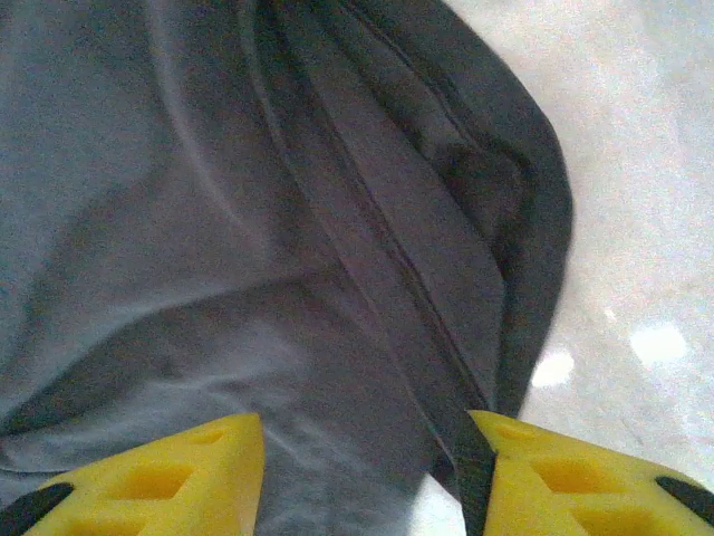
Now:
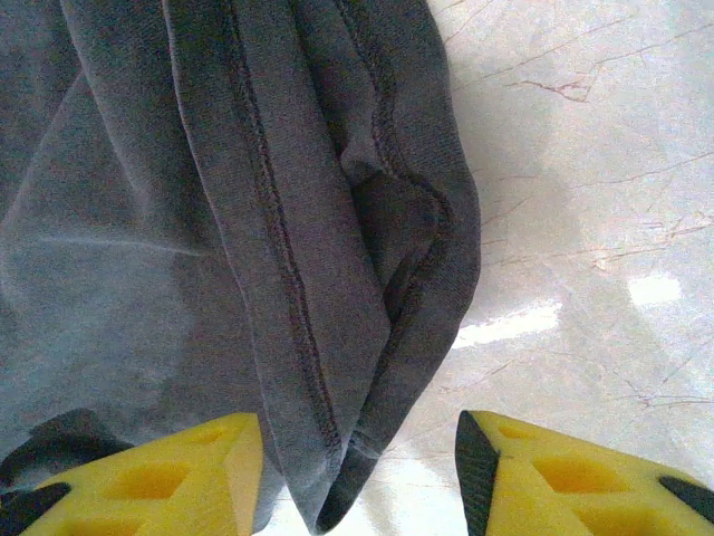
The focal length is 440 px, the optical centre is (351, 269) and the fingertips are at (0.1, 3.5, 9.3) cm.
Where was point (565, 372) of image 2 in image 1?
[568, 413]
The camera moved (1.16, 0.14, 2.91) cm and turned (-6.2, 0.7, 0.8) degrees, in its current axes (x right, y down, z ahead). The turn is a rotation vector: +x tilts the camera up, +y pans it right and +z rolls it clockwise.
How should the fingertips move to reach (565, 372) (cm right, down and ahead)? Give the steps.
In image 1: (568, 413)
Lens distortion: small, but the shift is too small to rely on once the turn is undone
Depth ≈ 14.7 cm
Right of the camera = (x − centre x) × depth ÷ focal length = (565 − 351) × 14.7 ÷ 440 = 7.1 cm
Down from the camera = (y − centre y) × depth ÷ focal length = (372 − 269) × 14.7 ÷ 440 = 3.4 cm
Offset = (right, down, depth) − fingertips = (7.1, 3.4, 14.7) − (0.1, 3.5, 9.3) = (7.0, -0.1, 5.4) cm
Is that point where the fingertips would close? no
